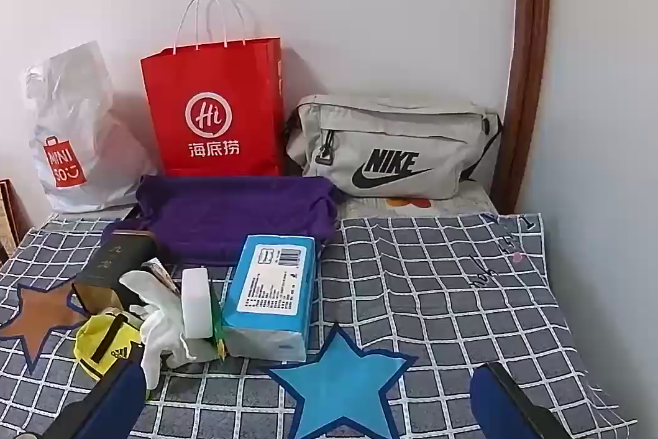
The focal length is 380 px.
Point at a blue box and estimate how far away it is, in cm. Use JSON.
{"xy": [267, 303], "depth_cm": 40.8}
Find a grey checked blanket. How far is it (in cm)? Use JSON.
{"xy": [456, 295], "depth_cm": 48.4}
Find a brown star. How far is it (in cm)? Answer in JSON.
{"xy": [43, 311], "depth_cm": 46.5}
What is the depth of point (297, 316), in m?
0.395
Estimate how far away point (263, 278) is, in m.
0.437
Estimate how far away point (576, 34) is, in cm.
46.1
